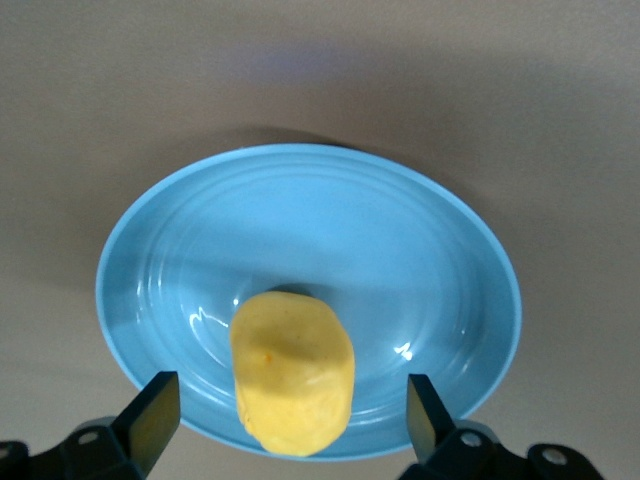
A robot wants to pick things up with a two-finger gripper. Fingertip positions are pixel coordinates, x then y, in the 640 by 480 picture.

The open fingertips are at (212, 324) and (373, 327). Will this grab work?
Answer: Yes

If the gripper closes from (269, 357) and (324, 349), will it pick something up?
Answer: No

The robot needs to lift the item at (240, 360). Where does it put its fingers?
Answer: [[221, 364], [376, 360]]

